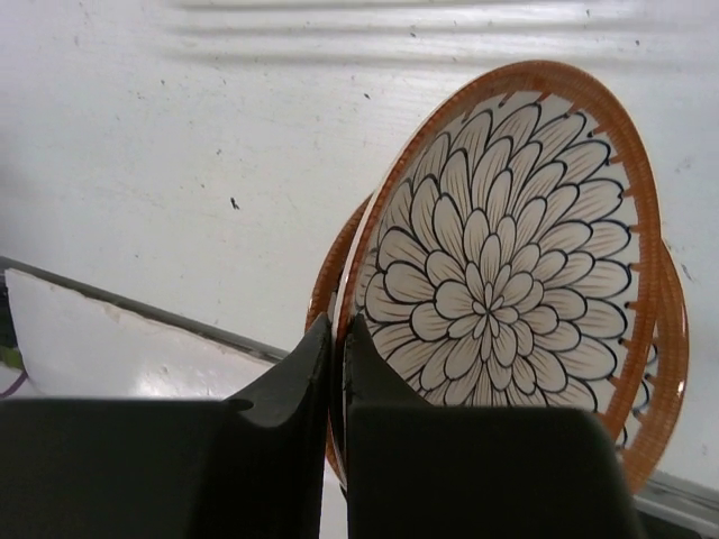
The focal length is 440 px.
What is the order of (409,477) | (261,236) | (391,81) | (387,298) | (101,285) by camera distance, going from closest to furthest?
(409,477), (387,298), (391,81), (261,236), (101,285)

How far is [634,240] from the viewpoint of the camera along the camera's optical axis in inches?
8.11

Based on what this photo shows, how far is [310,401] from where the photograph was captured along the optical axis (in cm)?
8.0

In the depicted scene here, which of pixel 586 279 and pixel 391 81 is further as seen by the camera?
pixel 391 81

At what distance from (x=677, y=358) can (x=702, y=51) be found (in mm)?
148

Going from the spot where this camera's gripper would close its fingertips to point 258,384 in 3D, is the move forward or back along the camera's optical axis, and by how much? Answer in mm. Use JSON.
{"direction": "back", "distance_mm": 61}

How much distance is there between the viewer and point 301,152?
291mm

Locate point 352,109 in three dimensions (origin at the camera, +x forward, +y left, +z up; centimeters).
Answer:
(27.2, 0.5, 10.3)

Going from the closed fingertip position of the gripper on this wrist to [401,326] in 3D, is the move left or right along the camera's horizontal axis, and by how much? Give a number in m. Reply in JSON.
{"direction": "right", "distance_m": 0.022}

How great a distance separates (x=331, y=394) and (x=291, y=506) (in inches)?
0.91

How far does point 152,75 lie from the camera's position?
1.030ft

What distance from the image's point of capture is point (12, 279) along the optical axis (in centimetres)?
42.8

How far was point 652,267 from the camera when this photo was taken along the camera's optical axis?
208mm

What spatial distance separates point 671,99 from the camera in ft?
0.707

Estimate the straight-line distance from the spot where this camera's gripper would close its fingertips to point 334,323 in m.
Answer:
0.023

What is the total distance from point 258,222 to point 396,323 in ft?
0.599

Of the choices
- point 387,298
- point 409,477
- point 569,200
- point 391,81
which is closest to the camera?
point 409,477

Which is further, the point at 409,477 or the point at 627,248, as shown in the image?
the point at 627,248

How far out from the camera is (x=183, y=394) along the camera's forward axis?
15.49 inches

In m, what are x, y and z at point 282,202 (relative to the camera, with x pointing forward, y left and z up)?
(0.307, 0.054, 0.051)

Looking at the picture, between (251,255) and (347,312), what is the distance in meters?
0.217

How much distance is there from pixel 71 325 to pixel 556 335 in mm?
426

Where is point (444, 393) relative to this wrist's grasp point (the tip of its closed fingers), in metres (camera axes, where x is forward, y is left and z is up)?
(0.034, -0.042, -0.033)

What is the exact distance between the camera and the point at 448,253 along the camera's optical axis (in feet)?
0.587

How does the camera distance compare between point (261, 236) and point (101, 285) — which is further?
point (101, 285)

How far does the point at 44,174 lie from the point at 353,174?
28.9cm

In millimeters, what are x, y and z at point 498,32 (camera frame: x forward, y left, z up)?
(233, -74, 131)
